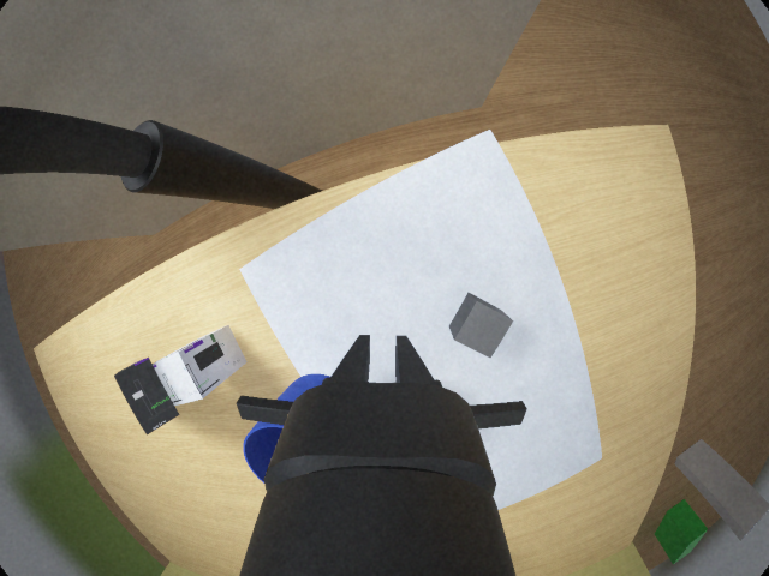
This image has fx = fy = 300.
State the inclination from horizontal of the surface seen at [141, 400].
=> roughly 61 deg
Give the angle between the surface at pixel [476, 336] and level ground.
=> roughly 0 deg
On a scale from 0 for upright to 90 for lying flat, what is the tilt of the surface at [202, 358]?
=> roughly 0 deg
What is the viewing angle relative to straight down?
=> roughly 12 deg
